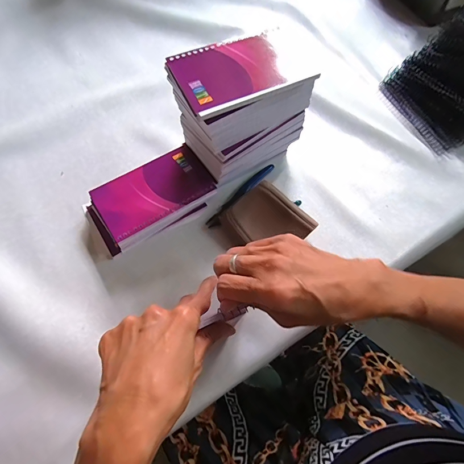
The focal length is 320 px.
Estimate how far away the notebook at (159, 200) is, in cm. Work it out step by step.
Opposite edges: (96, 227), (206, 168)
True size ~ 15.0 cm
Size in pixels = sqrt((206 - 96)**2 + (227 - 168)**2) = 125 px
Depth = focal length * true size / size in pixels = 320 * 15.0 / 125 = 38.4 cm
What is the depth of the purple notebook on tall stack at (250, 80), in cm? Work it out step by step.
Opposite edges: (199, 118), (319, 73)
True size ~ 12.7 cm
Size in pixels = sqrt((319 - 199)**2 + (118 - 73)**2) = 128 px
Depth = focal length * true size / size in pixels = 320 * 12.7 / 128 = 31.8 cm
